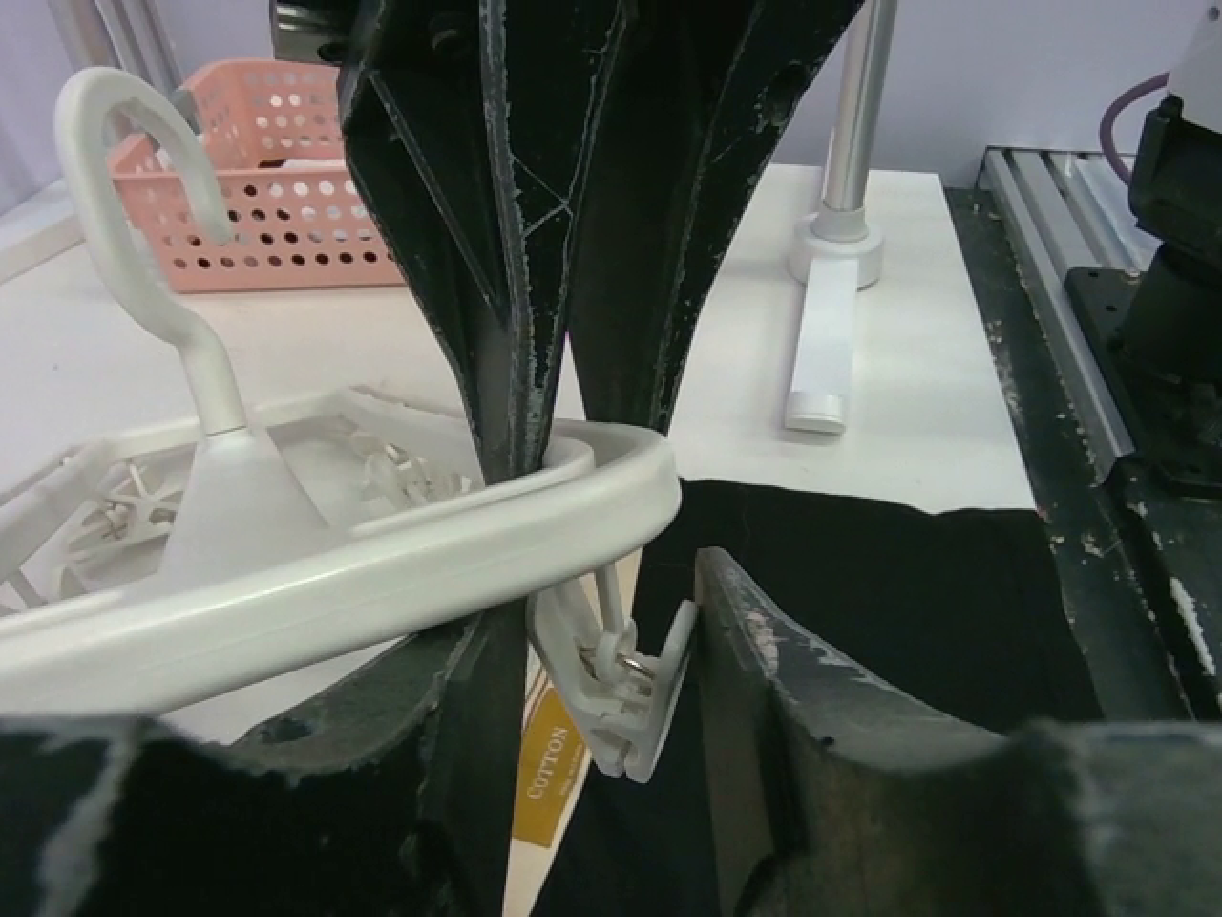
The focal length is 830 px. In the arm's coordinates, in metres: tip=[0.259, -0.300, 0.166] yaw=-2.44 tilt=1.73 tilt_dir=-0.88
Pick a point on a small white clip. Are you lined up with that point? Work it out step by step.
Small white clip: at (619, 686)
Going straight down, the gripper lands at: (613, 563)
Gap right in the image ≈ -0.001 m
Gap up in the image ≈ -0.018 m
Image right, in the arm's axes = (cos(yaw), sin(yaw)) = (cos(-2.44), sin(-2.44)) = (-0.764, -0.645)
Image up, in the arm's axes = (-sin(yaw), cos(yaw)) = (0.645, -0.764)
Move = gap right * image right + gap up * image up = -0.001 * (-0.764, -0.645) + (-0.018) * (0.645, -0.764) = (-0.011, 0.014) m
Goal = tip + move = (0.259, -0.300) + (-0.011, 0.014) = (0.248, -0.286) m
Length of the move = sqrt((-0.011)^2 + 0.014^2) = 0.018 m
Lined up (within 0.02 m)? 0.018 < 0.02, so yes
